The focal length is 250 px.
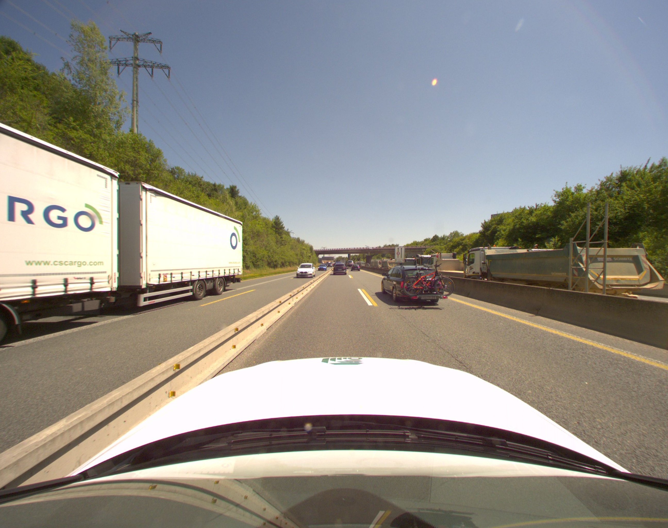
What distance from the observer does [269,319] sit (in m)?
6.19

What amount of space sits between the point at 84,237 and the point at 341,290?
1045 centimetres

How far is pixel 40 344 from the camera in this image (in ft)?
15.8

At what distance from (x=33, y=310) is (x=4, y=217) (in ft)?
6.00

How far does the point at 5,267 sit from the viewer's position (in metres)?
4.47

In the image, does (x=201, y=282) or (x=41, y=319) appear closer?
(x=41, y=319)

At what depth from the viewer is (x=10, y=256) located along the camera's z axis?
4544mm

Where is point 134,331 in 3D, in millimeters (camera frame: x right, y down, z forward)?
(-4726, 1568, 5784)

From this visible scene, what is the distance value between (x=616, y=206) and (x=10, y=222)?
4757 centimetres

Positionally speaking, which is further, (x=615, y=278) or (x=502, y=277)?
(x=502, y=277)

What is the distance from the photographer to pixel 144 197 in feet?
25.0

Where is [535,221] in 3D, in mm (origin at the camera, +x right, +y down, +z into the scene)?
(32335, -6612, 40967)

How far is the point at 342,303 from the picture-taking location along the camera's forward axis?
9.79m

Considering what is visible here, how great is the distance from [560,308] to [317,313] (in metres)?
6.76

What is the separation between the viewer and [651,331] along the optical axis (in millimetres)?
4759

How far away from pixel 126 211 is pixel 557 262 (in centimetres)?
1515

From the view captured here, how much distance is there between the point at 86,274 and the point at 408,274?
8.76m

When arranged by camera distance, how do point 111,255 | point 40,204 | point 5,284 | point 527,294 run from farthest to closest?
1. point 527,294
2. point 111,255
3. point 40,204
4. point 5,284

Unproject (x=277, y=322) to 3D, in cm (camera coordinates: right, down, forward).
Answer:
(-163, 157, 666)

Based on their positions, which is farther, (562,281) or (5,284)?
(562,281)

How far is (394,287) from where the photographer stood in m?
9.89

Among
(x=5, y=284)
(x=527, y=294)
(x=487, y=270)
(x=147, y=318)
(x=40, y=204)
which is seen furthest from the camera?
(x=487, y=270)

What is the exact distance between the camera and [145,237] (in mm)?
7695
